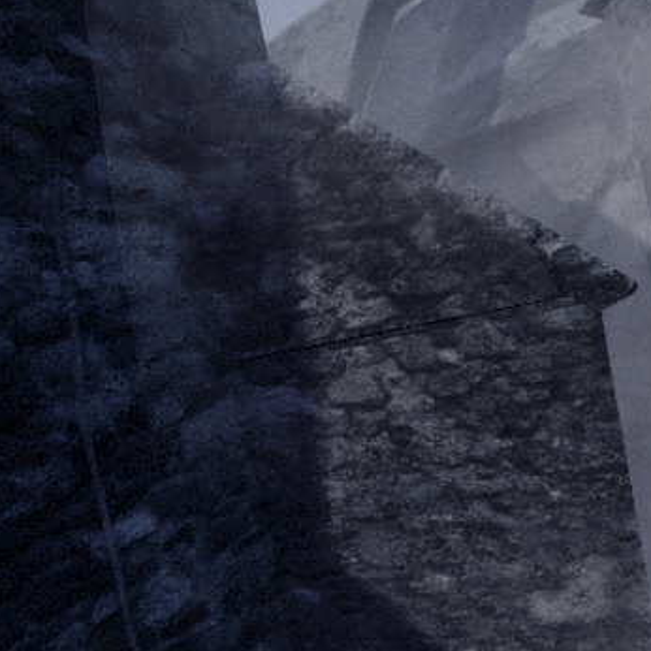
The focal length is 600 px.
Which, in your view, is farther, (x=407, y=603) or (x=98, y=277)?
(x=407, y=603)

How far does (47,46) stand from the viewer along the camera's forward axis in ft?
7.52

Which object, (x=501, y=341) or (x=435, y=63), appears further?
(x=435, y=63)

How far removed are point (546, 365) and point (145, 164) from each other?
1896 mm

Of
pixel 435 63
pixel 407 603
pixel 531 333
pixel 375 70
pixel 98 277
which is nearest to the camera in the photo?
pixel 98 277

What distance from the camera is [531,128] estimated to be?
426 inches

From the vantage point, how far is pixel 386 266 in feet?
8.58

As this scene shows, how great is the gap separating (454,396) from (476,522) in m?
0.57

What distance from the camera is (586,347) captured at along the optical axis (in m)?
2.54

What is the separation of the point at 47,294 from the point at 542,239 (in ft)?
6.42

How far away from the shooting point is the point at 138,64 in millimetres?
2587

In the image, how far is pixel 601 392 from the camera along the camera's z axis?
8.36 feet

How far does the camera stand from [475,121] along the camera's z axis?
11275 mm

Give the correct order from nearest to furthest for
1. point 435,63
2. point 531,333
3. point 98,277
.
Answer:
point 98,277, point 531,333, point 435,63

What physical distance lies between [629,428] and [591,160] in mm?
4867

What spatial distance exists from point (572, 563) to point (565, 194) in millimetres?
9137

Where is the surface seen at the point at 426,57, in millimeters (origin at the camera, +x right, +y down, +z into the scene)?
(2213, -6015, 13824)

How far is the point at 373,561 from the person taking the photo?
2.79 meters

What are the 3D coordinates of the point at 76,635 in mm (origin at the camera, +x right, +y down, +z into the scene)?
(-907, 1121, 2104)

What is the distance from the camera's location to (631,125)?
7.04m

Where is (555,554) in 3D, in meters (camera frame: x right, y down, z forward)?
(0.98, 0.99, 2.65)

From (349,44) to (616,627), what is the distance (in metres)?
15.5

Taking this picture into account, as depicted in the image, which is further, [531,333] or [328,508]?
[328,508]
